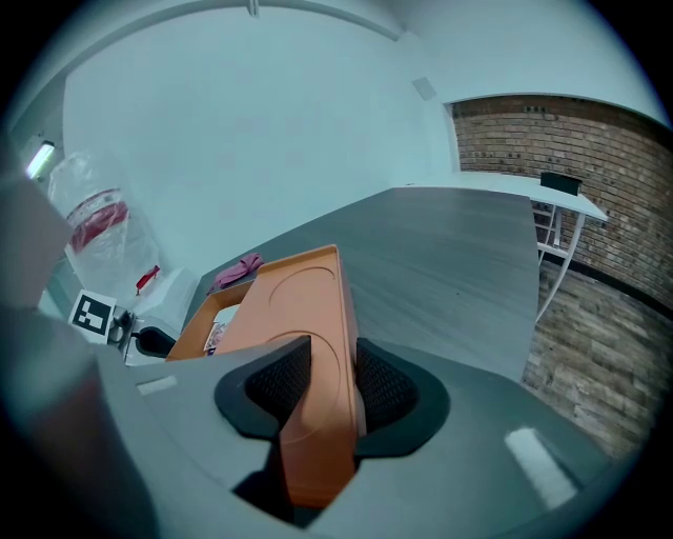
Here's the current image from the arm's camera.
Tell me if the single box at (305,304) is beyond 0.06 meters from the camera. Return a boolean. true
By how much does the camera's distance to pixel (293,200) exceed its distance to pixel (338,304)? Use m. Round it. 0.54
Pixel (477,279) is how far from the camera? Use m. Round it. 0.18
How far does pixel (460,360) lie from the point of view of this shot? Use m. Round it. 0.11
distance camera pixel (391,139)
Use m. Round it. 0.85
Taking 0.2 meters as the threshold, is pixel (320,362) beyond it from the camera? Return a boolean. false
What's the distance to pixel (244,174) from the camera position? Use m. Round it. 0.53
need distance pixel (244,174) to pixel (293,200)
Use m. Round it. 0.24
